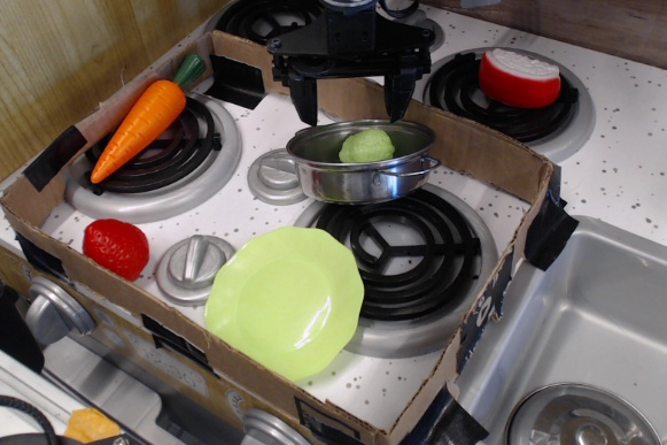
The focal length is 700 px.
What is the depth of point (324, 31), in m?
0.43
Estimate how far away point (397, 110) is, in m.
0.46
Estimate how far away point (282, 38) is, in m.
0.43
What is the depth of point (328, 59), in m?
0.44
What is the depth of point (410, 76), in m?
0.43
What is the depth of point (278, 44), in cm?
42.6
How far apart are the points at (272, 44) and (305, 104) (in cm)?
4.6
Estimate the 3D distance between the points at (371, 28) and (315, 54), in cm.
3.9
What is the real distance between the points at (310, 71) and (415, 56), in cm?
6.6
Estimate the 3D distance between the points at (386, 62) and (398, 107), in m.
0.03
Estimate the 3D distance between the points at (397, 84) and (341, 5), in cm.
7.9
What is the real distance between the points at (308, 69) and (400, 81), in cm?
5.8
